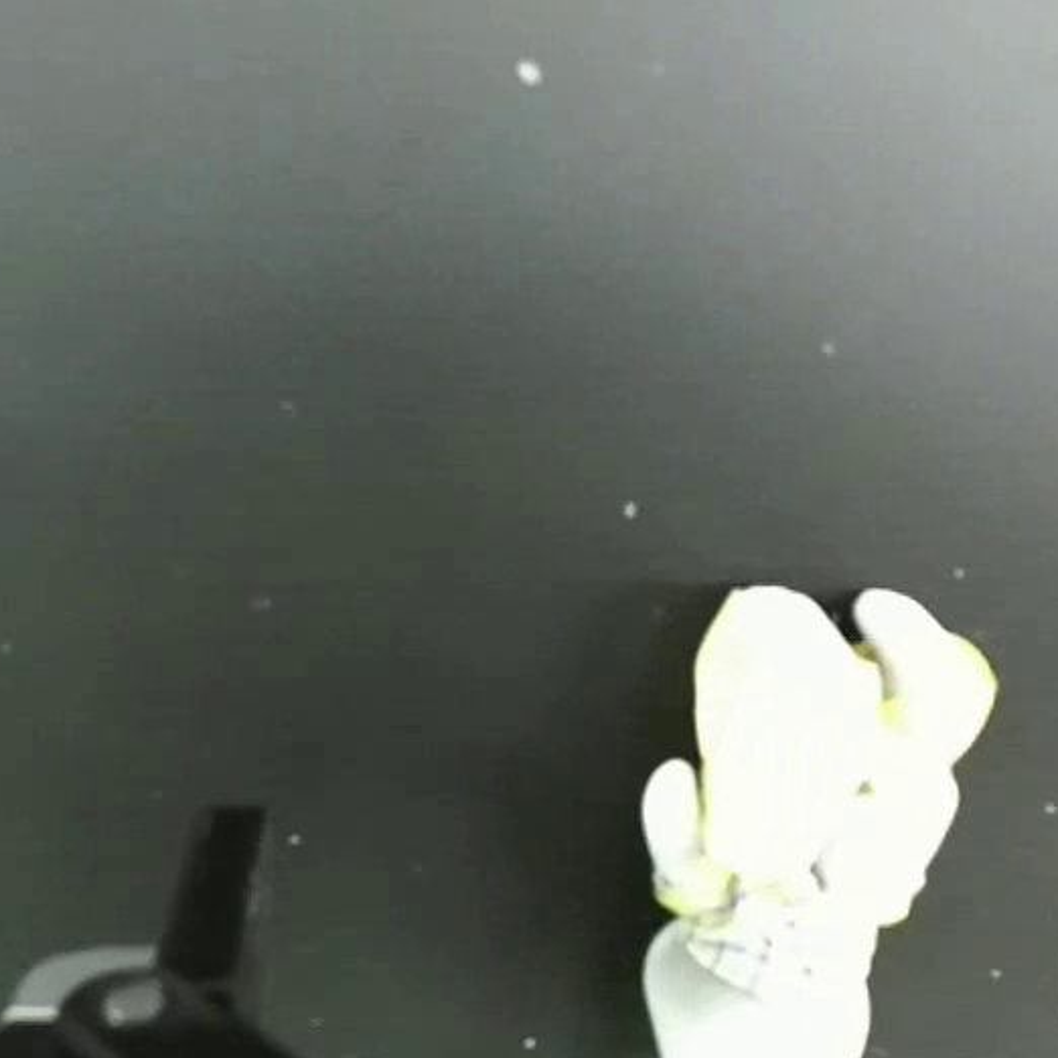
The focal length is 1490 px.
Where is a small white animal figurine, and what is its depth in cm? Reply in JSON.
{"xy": [789, 832], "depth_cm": 21.2}
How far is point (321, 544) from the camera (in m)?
0.21
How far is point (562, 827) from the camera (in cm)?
23.3
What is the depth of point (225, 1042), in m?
0.11
